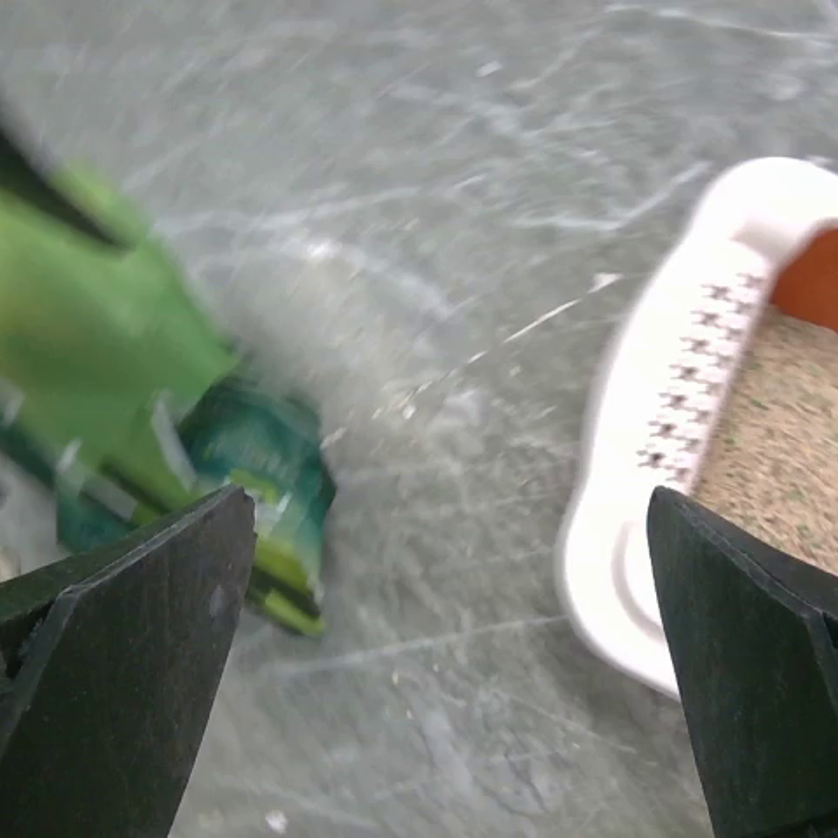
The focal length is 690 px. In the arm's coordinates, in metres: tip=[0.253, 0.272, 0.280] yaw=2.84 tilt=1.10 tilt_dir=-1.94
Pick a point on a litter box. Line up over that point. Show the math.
Litter box: pixel (788, 234)
Where the gripper would land: (416, 546)
Offset right in the image ~ 0.183 m
Offset up in the image ~ 0.152 m
Image right, in the arm's axes = (cos(yaw), sin(yaw)) = (cos(2.84), sin(2.84)) = (-0.955, 0.297)
Image up, in the arm's axes = (-sin(yaw), cos(yaw)) = (-0.297, -0.955)
Move = offset right * image right + offset up * image up = 0.183 * (-0.955, 0.297) + 0.152 * (-0.297, -0.955) = (-0.220, -0.091) m
New position = tip + move = (0.253, 0.272) + (-0.220, -0.091) = (0.033, 0.181) m
Length of the move = sqrt((-0.220)**2 + (-0.091)**2) = 0.238 m
Lined up already (within 0.02 m)? 0.238 >= 0.02, so no
